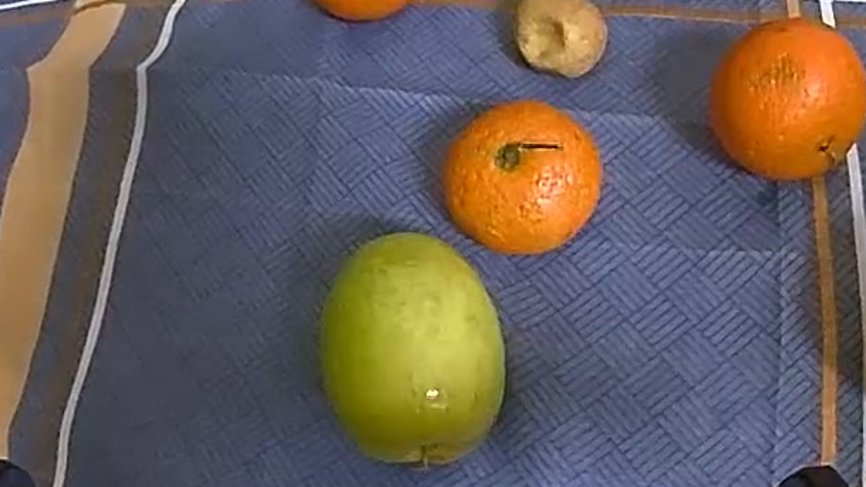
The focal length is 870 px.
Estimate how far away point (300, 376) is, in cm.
20.8
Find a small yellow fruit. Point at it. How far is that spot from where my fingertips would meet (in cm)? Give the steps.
Where the fingertips would meet: pixel (392, 435), depth ≈ 13.1 cm
Small yellow fruit: pixel (559, 33), depth ≈ 21.4 cm
Ahead = object depth - fingertip depth = 21.4 - 13.1 = 8.3 cm
Right of the fingertips ≈ 4.2 cm
Down from the fingertips ≈ -7.9 cm
Distance = √(ahead² + right² + down²) = √(8.3² + 4.2² + (-7.9)²) = 12.2 cm
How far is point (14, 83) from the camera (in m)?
0.280
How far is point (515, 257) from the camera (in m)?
0.206
